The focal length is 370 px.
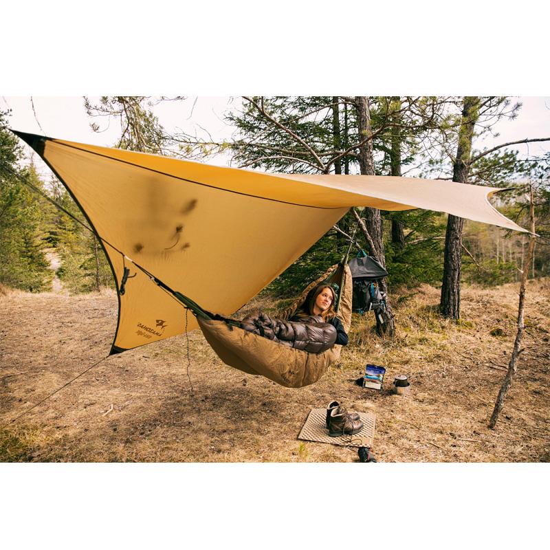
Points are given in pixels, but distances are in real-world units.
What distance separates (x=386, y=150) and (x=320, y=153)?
3.31 ft

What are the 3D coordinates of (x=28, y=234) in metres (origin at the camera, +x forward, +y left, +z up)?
(8.33, 5.61, 0.92)

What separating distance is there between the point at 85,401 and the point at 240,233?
1.70 meters

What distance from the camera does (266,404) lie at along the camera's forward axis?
2.54m

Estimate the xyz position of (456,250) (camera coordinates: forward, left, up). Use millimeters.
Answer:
(4086, -2024, 273)

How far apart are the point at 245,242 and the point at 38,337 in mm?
3352

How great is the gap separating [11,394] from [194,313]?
215 cm

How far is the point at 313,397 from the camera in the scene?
2.64m

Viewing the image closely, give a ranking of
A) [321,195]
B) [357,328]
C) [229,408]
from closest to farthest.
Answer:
1. [321,195]
2. [229,408]
3. [357,328]

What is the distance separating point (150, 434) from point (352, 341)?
215 cm

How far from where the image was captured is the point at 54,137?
47.2 inches

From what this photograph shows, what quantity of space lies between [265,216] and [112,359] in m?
2.37

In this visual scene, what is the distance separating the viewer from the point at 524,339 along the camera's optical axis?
3623 millimetres

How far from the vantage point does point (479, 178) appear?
4.10m

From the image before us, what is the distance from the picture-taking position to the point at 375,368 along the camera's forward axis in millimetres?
2764

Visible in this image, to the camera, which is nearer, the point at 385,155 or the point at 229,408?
the point at 229,408

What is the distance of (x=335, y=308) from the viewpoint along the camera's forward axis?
2.51m

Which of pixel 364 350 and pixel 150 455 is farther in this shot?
pixel 364 350

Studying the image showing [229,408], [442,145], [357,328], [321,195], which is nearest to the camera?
[321,195]

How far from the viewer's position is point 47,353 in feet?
12.5

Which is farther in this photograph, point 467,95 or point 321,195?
point 467,95

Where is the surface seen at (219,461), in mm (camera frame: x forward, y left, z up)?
(1919, 290, -979)

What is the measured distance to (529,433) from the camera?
6.78ft
